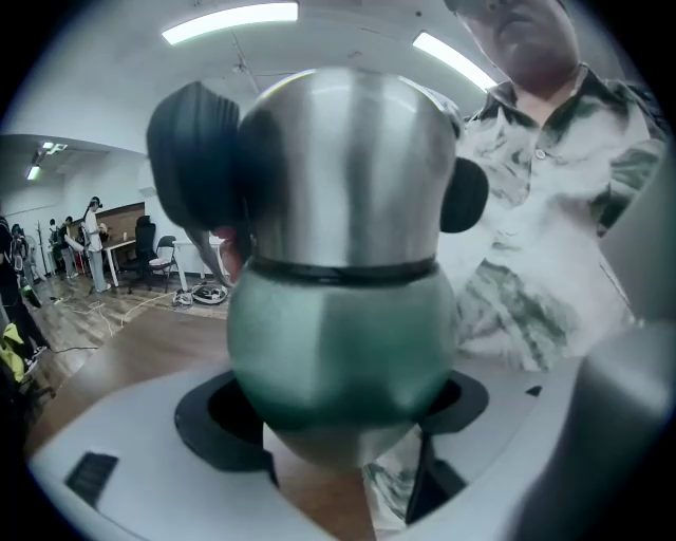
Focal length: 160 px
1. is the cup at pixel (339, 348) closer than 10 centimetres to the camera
yes
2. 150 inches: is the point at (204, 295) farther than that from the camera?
no
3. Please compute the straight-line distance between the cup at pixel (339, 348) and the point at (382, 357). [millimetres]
22 millimetres
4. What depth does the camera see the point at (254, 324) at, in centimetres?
7.7 centimetres
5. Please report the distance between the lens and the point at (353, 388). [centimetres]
7.1 centimetres
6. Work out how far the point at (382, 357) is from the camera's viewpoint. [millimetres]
71 millimetres
